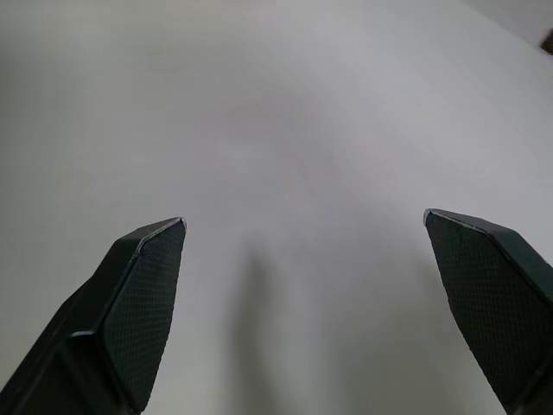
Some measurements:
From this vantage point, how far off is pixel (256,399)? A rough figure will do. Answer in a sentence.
The camera sees pixel (256,399) at a depth of 11 centimeters.

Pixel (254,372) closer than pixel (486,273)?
nope

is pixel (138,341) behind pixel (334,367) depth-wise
nope

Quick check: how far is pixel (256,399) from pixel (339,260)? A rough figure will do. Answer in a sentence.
The 3D distance between pixel (256,399) and pixel (339,260) comes to 6 centimeters.

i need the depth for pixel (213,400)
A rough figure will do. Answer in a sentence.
The distance from the camera to pixel (213,400) is 11 centimeters.

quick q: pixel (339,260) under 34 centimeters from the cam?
yep

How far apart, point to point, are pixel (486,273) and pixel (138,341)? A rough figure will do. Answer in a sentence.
Measured point to point, pixel (486,273) and pixel (138,341) are 7 centimeters apart.

